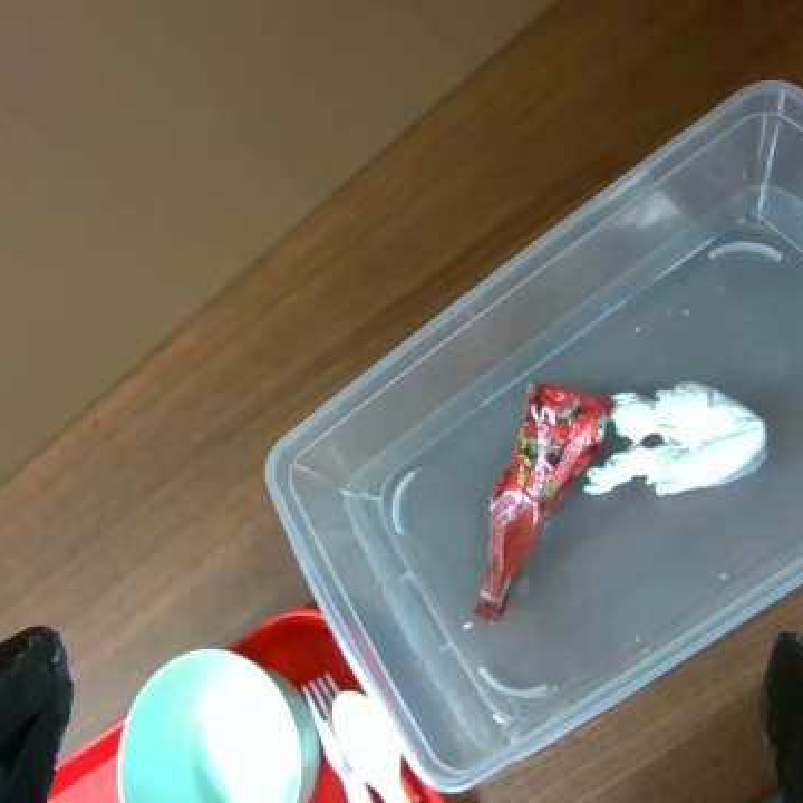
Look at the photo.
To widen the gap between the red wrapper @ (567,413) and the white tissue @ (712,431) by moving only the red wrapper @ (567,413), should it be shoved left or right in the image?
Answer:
Left.
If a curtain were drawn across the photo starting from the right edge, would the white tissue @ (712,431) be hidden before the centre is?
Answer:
Yes.
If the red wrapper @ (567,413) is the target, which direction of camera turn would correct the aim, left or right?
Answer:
Right.
